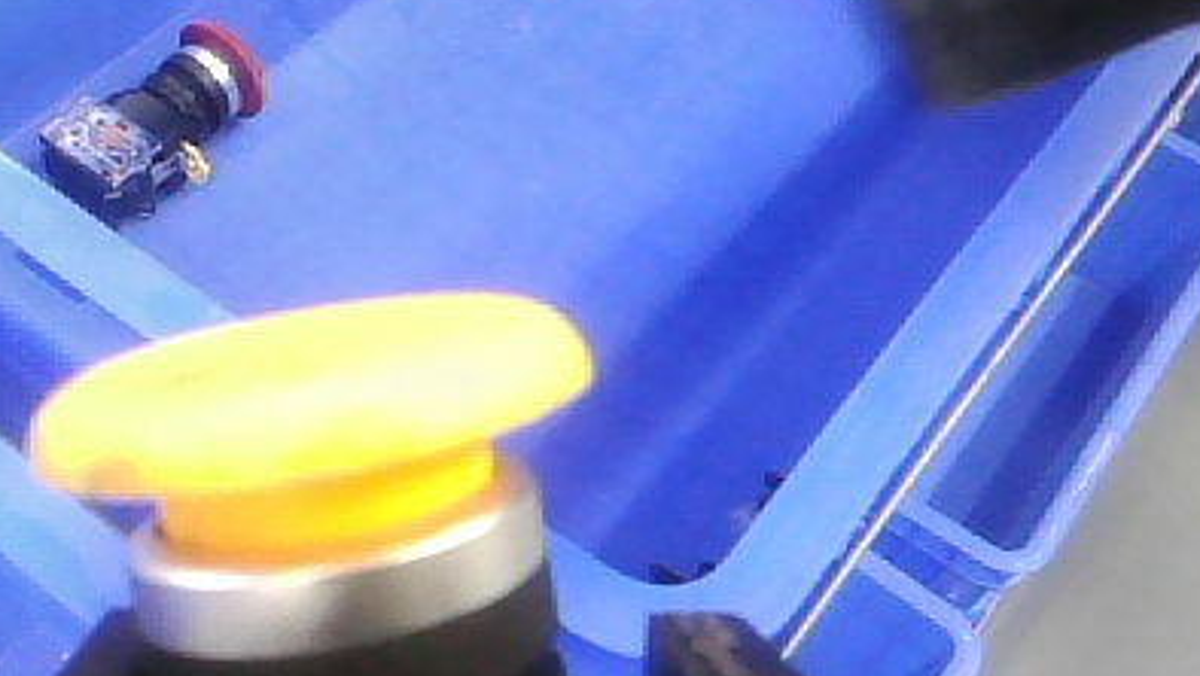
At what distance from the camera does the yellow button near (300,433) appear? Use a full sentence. In this image, the depth of the yellow button near (300,433) is roughly 0.08 m.
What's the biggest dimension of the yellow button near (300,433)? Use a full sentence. Measured along its longest side, the yellow button near (300,433) is about 0.03 m.
